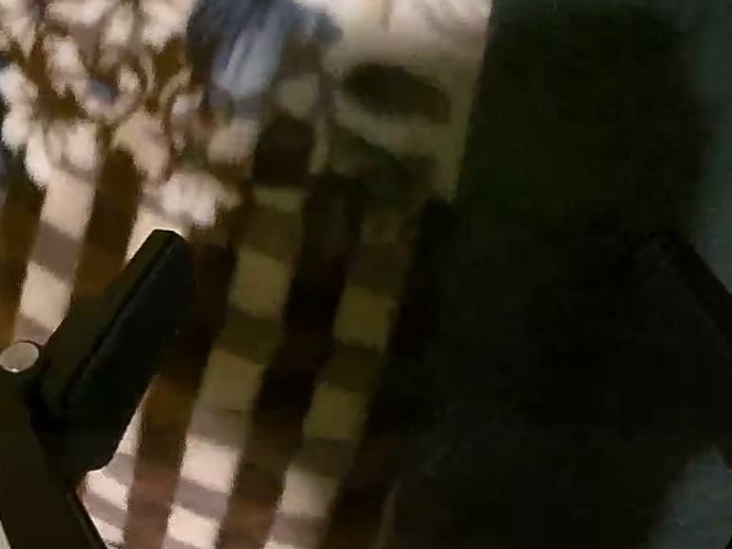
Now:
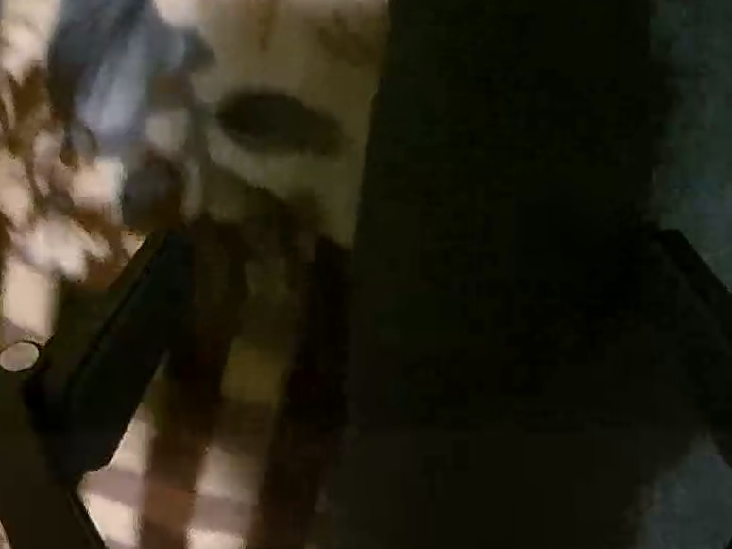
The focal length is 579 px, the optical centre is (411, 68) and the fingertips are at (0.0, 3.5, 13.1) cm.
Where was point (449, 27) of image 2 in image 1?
[538, 29]
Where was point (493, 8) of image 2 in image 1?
[577, 9]
